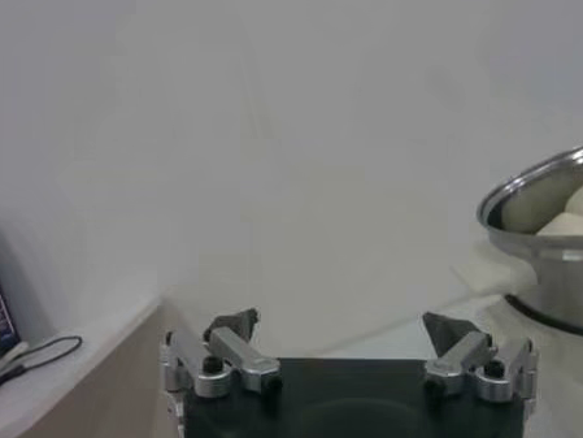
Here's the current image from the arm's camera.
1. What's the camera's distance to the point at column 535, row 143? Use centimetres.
63cm
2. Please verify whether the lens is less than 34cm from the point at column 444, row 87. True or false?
false
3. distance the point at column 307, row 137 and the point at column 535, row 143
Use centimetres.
36cm
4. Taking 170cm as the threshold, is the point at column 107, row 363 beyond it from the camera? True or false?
false
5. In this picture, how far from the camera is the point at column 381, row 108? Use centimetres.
66cm
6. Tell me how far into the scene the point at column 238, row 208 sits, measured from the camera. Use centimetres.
72cm
